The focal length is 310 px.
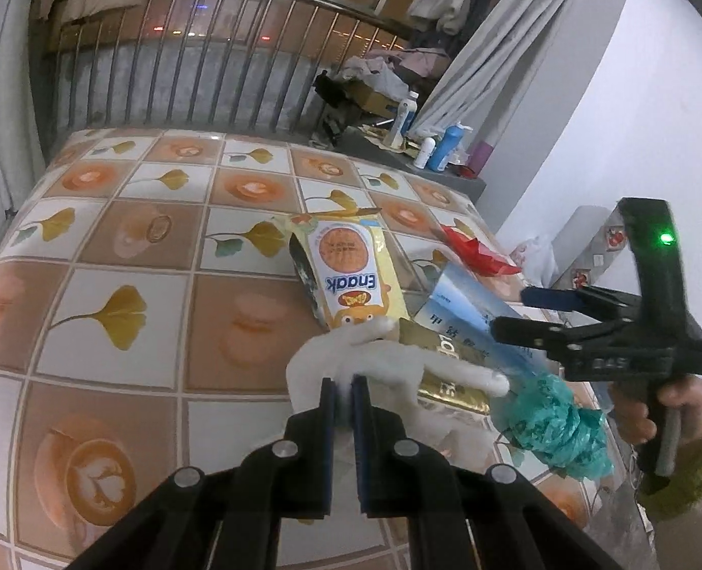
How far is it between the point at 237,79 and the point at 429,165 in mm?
1584

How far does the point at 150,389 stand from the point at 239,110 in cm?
224.4

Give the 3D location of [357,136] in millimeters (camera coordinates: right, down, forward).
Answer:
(27, -528, 1027)

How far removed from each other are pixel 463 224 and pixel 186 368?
446 mm

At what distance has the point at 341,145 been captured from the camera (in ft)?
3.609

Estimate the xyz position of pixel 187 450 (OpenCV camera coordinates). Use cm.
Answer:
(-8.1, 8.1, 12.4)

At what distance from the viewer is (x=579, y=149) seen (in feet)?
3.539

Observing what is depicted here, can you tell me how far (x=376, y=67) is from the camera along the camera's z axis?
132.6cm

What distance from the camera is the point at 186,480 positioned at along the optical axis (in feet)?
0.179

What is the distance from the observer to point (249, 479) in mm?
58

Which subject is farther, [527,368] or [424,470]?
[527,368]

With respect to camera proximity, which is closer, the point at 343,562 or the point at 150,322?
the point at 343,562

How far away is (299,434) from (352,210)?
12.59 inches

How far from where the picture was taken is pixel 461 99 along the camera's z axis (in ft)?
3.888

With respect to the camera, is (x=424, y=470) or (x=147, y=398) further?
(x=147, y=398)

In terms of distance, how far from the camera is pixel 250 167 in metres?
0.368

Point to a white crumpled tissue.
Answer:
(368, 362)

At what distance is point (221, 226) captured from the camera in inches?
10.29
